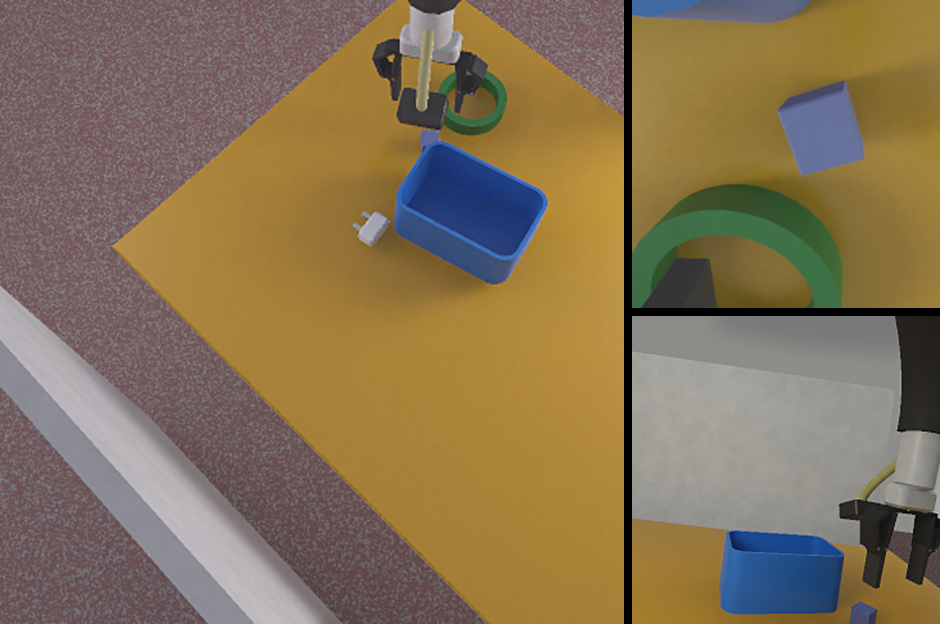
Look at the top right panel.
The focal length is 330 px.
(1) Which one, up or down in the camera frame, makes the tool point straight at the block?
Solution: up
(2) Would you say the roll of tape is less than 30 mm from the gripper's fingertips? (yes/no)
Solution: No
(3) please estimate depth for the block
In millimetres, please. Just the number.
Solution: 119
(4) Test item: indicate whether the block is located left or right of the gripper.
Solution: left
